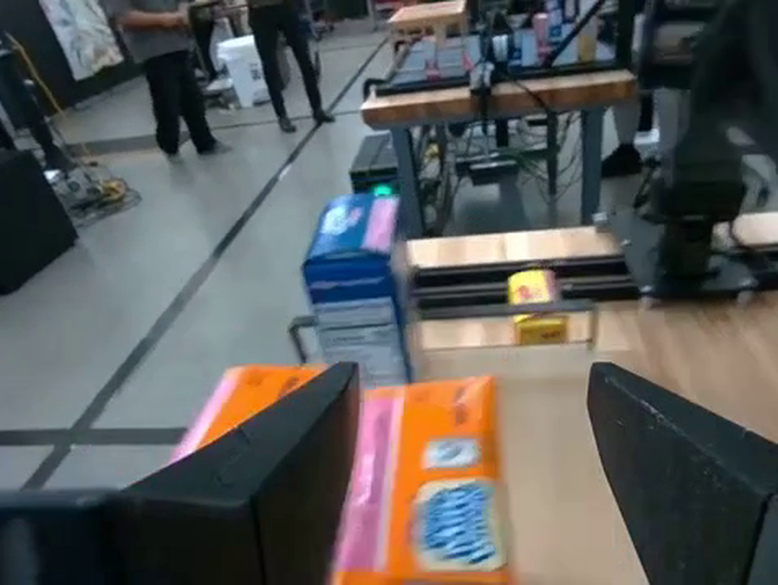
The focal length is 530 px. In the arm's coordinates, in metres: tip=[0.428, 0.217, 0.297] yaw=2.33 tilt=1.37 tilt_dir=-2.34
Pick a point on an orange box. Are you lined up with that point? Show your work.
Orange box: pixel (430, 486)
Spot straight below the gripper: (498, 489)
Offset right in the picture ~ -0.016 m
Offset up in the picture ~ 0.002 m
Picture right, in the arm's axes = (cos(yaw), sin(yaw)) = (cos(2.33), sin(2.33)) = (-0.688, 0.725)
Picture up, in the arm's axes = (-sin(yaw), cos(yaw)) = (-0.725, -0.688)
Move = offset right * picture right + offset up * picture up = -0.016 * (-0.688, 0.725) + 0.002 * (-0.725, -0.688) = (0.010, -0.013) m
Goal = tip + move = (0.428, 0.217) + (0.010, -0.013) = (0.438, 0.204) m
Length of the move = sqrt(0.010**2 + (-0.013)**2) = 0.016 m
Lined up (within 0.02 m)? 0.016 < 0.02, so yes
